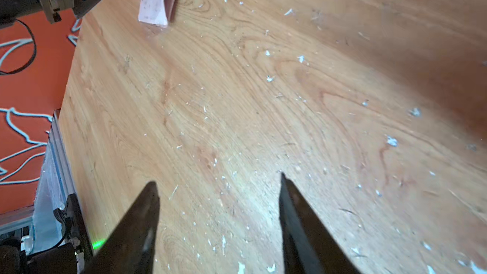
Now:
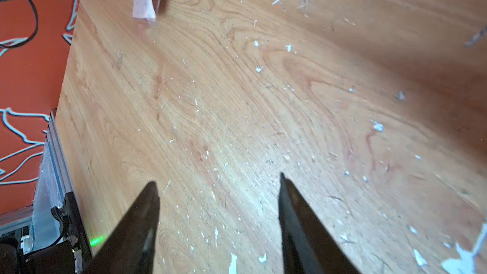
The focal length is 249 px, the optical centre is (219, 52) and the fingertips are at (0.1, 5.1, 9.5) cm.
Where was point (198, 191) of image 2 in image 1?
[205, 198]
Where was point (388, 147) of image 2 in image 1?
[402, 162]
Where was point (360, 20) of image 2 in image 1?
[374, 35]
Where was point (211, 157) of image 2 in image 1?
[219, 165]
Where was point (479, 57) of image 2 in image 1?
out of view
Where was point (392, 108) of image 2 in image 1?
[407, 124]
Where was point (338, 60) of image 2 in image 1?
[351, 74]
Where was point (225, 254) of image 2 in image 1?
[232, 262]
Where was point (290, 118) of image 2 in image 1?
[301, 129]
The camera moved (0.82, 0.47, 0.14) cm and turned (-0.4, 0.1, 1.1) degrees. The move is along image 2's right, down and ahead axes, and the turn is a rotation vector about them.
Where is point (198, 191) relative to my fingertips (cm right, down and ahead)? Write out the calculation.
Same point in image 1: (205, 198)
Lens distortion: small
Corrected for the turn = (205, 198) rotated by (0.4, -0.1, -1.1) degrees = (207, 196)
Parallax in x = 207 - 198 = 9 px, too small to triangulate
Depth ≈ 21.9 cm
Right of the camera ≈ -1.9 cm
Down from the camera ≈ 11.4 cm
From the fingertips = (right, down, depth) - fingertips = (-1.9, 11.4, 21.9) - (0.1, 5.1, 9.5) = (-2.0, 6.3, 12.4) cm
If I closed now, would that point be between the fingertips? no
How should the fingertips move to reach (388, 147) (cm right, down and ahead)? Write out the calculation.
Same point in image 1: (402, 162)
Lens distortion: small
Corrected for the turn = (402, 162) rotated by (0.4, -0.1, -1.1) degrees = (403, 156)
Parallax in x = 403 - 388 = 15 px
Pixels from centre = 403 - 219 = 184 px
Depth = (focal length · move right - pixels from centre · move ahead) / parallax = (249 · 0.82 - 184 · 0.14) / 15 = (204.18 - 25.76) / 15 = 178.42 / 15 = 11.9 cm
Right of the camera ≈ 8.1 cm
Down from the camera ≈ 4.2 cm
From the fingertips = (right, down, depth) - fingertips = (8.1, 4.2, 11.9) - (0.1, 5.1, 9.5) = (8.0, -0.9, 2.4) cm
If I closed now, would that point be between the fingertips? no
